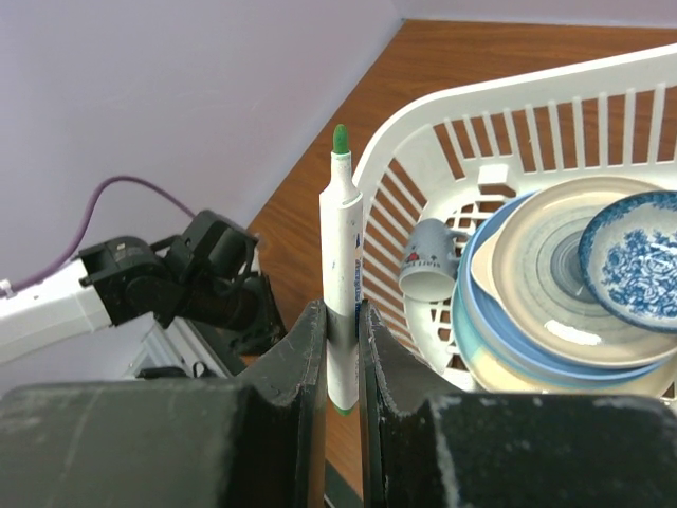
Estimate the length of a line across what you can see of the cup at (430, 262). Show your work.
Actual size ≈ 9.9 cm
Endpoints: (420, 299), (443, 222)
Size in pixels = √((443 - 420)² + (299 - 222)²) = 80 px
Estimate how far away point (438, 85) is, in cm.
70.1
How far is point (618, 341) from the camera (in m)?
0.35
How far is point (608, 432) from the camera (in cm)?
3.2
